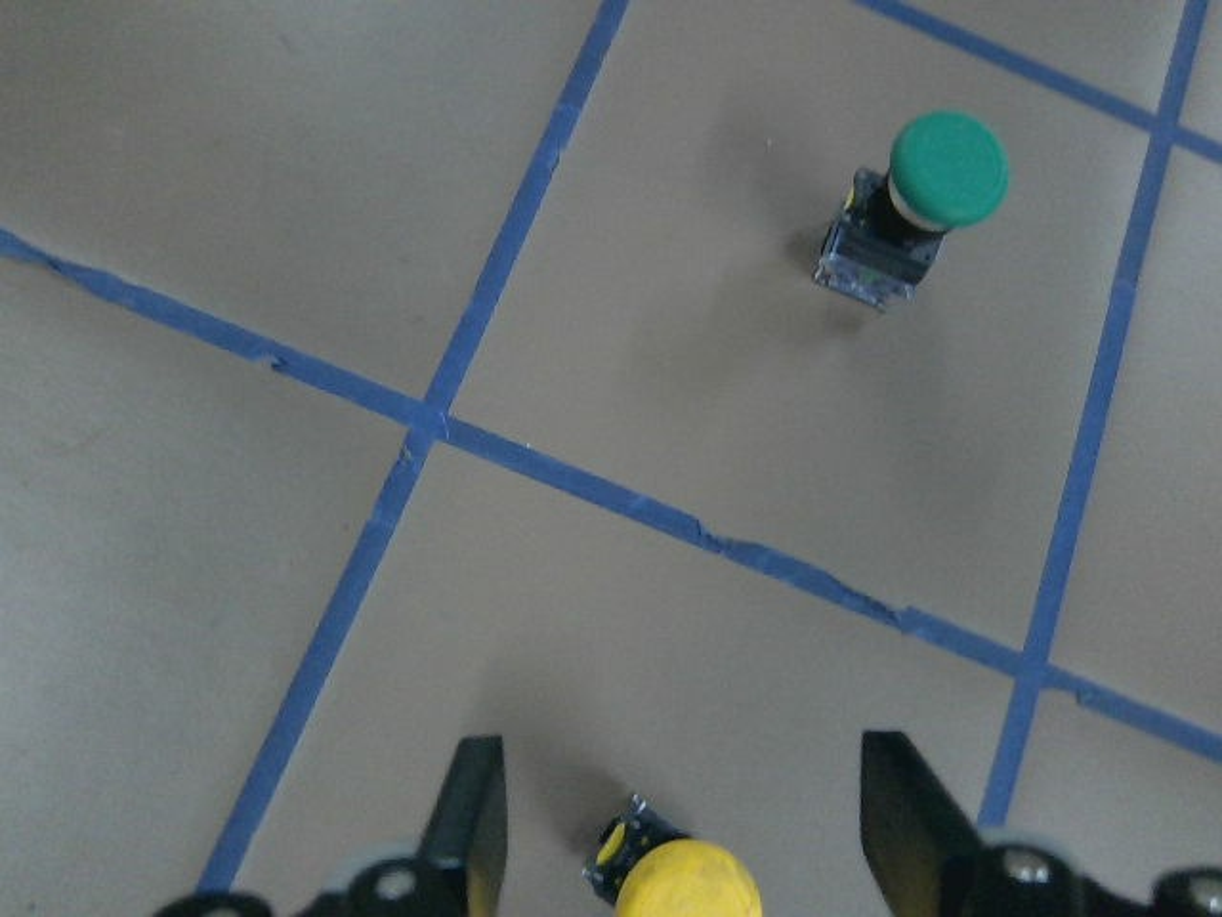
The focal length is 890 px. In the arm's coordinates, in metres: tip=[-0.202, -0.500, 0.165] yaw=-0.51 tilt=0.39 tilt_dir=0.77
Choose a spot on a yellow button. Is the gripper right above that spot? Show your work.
Yellow button: at (690, 877)
Spot straight below the gripper: (601, 741)
Gap right in the image ≈ 0.019 m
Gap up in the image ≈ -0.033 m
Image right, in the arm's axes = (cos(yaw), sin(yaw)) = (cos(-0.51), sin(-0.51)) = (0.873, -0.488)
Image up, in the arm's axes = (-sin(yaw), cos(yaw)) = (0.488, 0.873)
Move = gap right · image right + gap up · image up = 0.019 · (0.873, -0.488) + (-0.033) · (0.488, 0.873) = (0.000, -0.038) m
Goal = tip + move = (-0.202, -0.500) + (0.000, -0.038) = (-0.202, -0.538) m
Distance to move = √(0.000² + (-0.038)²) = 0.038 m
Lined up (within 0.02 m)? 0.038 ≥ 0.02, so no
